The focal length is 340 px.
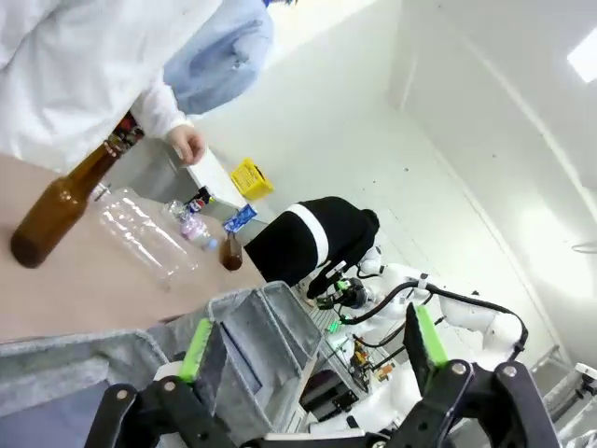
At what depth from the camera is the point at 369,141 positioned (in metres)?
3.484

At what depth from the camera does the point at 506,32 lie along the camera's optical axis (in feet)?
4.444

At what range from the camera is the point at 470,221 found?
3.257m

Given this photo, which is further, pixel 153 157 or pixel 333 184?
pixel 333 184

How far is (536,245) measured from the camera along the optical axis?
2522 millimetres

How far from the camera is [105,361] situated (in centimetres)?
32.4

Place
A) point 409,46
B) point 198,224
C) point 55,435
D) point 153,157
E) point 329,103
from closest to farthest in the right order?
1. point 55,435
2. point 198,224
3. point 153,157
4. point 409,46
5. point 329,103

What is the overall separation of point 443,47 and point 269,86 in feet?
4.062

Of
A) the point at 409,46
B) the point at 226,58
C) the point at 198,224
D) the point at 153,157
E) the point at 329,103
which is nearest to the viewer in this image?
the point at 198,224

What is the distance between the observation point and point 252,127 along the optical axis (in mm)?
2389

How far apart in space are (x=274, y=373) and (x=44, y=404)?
0.508 metres

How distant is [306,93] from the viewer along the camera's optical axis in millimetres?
2378

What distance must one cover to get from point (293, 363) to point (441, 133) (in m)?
2.908

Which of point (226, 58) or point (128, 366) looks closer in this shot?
point (128, 366)

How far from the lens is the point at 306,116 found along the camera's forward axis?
2708mm

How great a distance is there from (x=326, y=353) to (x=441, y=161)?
244.2cm

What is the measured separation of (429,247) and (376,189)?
827 millimetres

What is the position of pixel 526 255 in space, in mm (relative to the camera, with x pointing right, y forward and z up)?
(2261, 2820, -259)

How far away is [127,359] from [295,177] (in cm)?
339.9

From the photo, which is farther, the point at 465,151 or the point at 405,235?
the point at 405,235

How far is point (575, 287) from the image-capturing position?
2207 millimetres

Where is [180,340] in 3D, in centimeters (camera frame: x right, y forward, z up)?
(-15.5, 40.9, -14.6)

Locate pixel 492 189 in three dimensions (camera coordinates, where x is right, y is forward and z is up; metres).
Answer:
(1.786, 2.744, 0.361)
